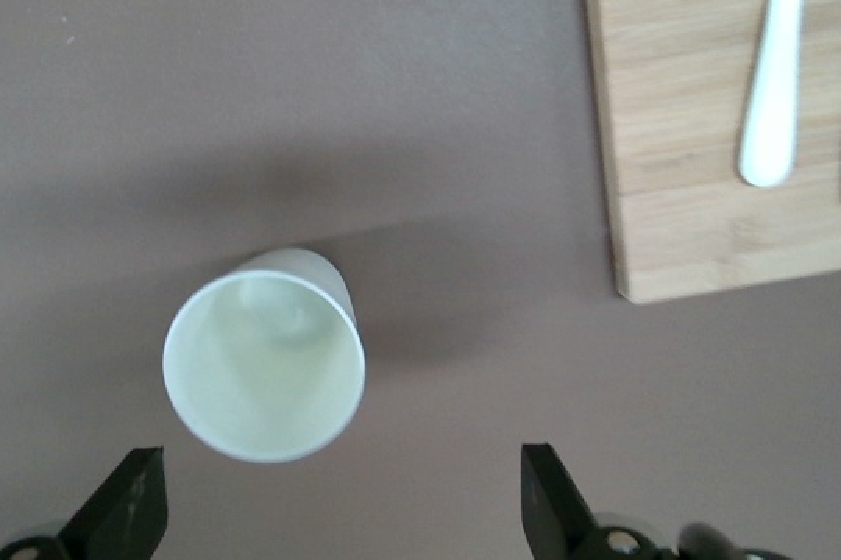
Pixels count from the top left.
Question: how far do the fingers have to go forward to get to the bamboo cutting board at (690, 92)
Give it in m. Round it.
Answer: 0.12 m.

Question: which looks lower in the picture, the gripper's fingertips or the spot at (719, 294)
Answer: The gripper's fingertips.

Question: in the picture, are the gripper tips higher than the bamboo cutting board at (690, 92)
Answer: No.

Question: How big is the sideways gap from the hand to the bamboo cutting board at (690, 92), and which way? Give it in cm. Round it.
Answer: Right by 15 cm.

